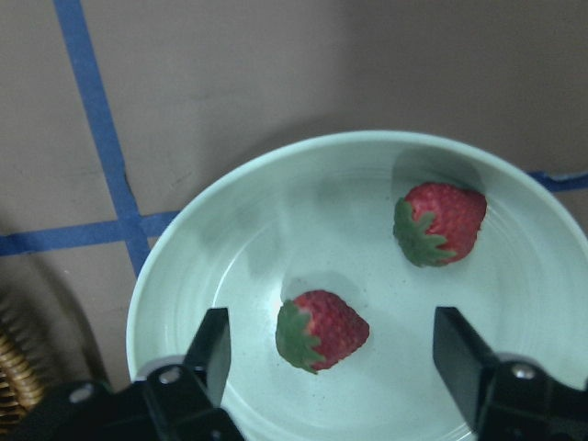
If I'm looking through this camera, how far away is the strawberry at pixel 319,331? Use centimetres. Tell me briefly.
Answer:
The strawberry at pixel 319,331 lies at roughly 16.9 centimetres from the camera.
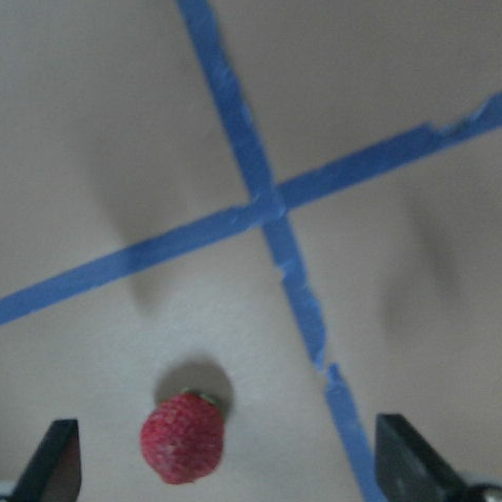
If I'm looking through this camera, how far away is the strawberry at pixel 182,433? Use centimetres. Tell me briefly.
Answer:
The strawberry at pixel 182,433 lies at roughly 17.0 centimetres from the camera.
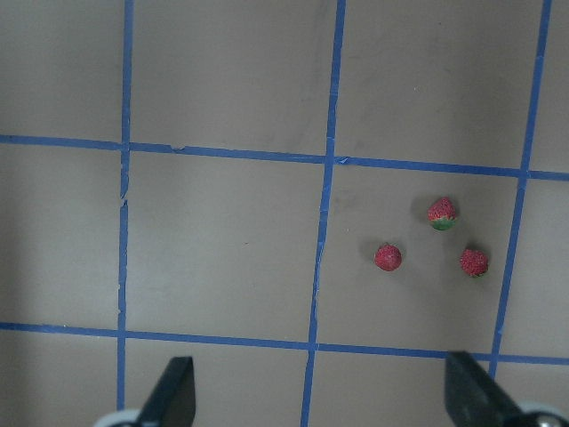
If I'm looking through this camera, how far away is the small red green-capped strawberry at pixel 441,213? Use centimetres. Tell me briefly.
Answer:
The small red green-capped strawberry at pixel 441,213 lies at roughly 47.7 centimetres from the camera.
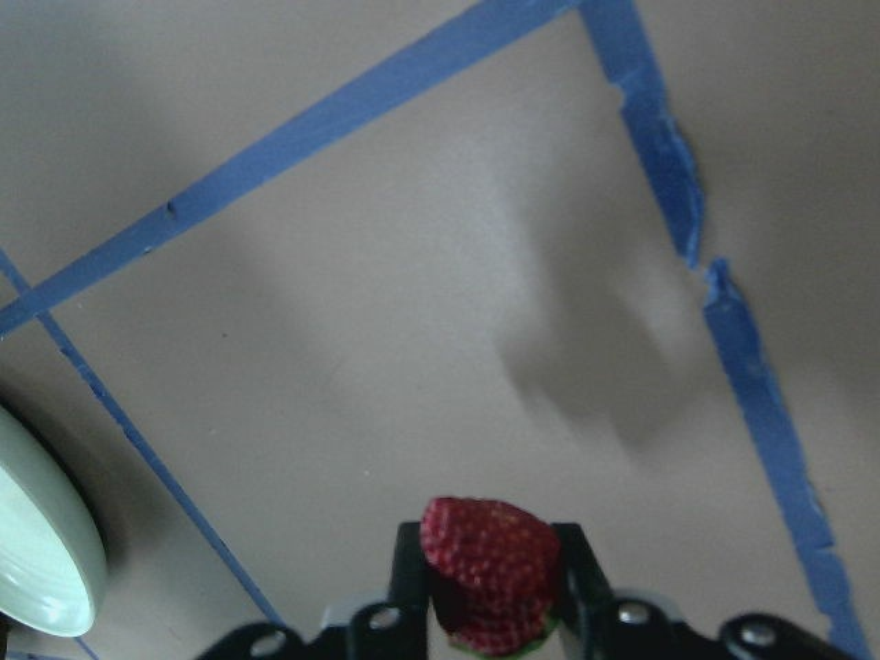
If I'm looking through this camera, how far away is the strawberry at pixel 490,553? Use centimetres. Tell me briefly.
Answer:
The strawberry at pixel 490,553 lies at roughly 12.9 centimetres from the camera.
